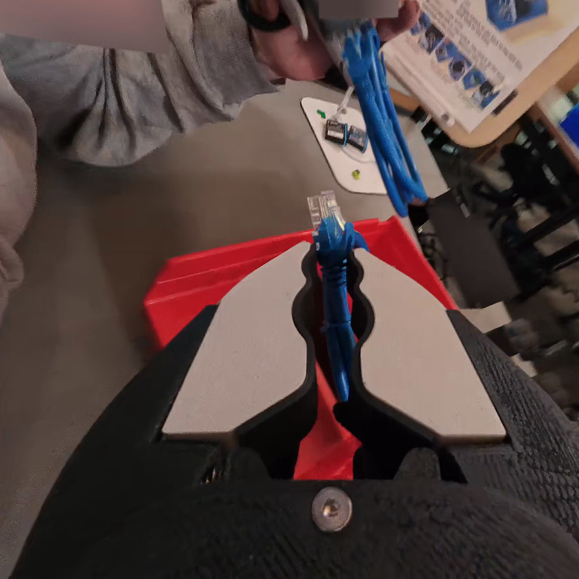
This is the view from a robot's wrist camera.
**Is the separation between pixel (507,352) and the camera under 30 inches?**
yes

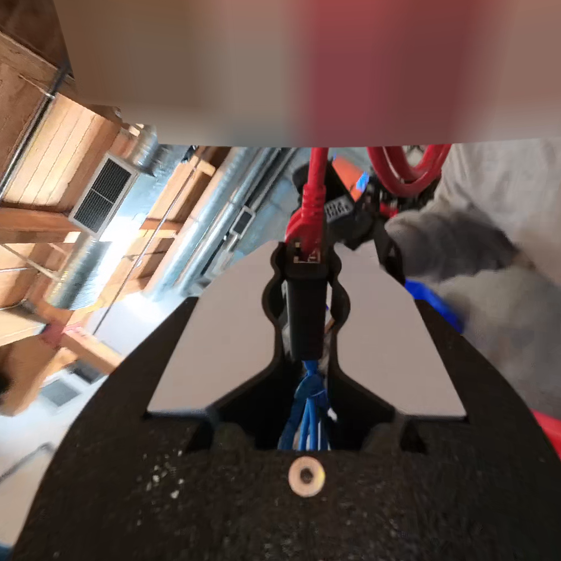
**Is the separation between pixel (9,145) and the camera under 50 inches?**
no

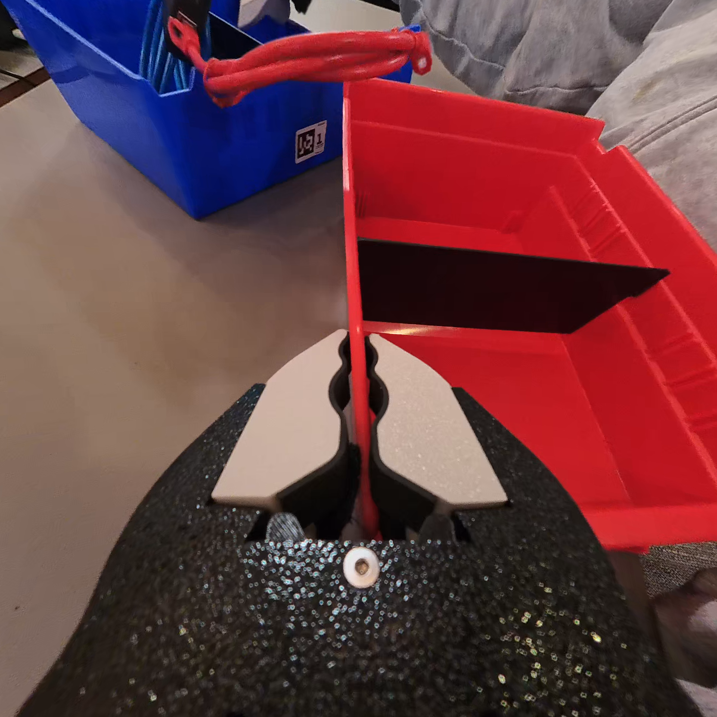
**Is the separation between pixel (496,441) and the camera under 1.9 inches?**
no

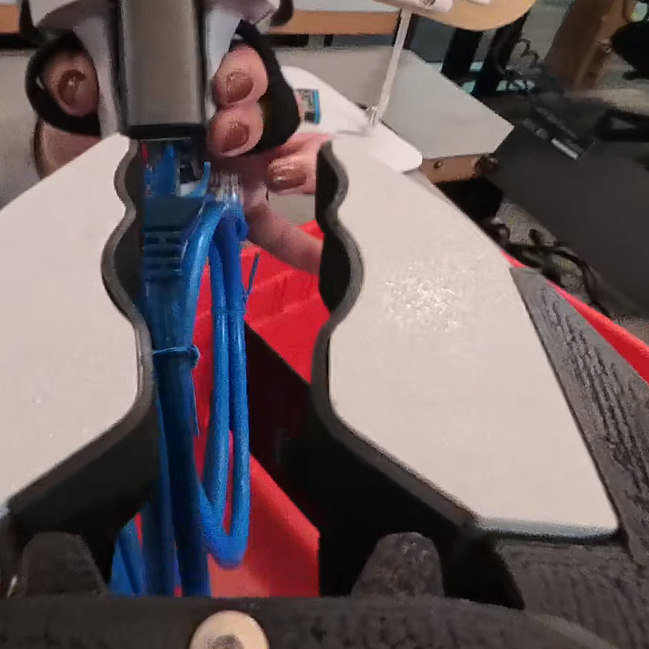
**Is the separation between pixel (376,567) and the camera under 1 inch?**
no

